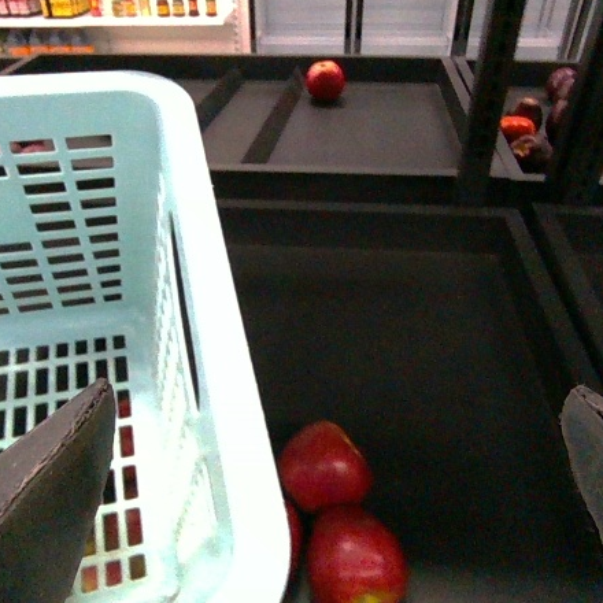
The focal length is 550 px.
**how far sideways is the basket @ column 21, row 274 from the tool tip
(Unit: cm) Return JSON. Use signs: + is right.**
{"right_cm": -19.3}

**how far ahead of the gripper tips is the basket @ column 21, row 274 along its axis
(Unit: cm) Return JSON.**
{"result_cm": 24.4}

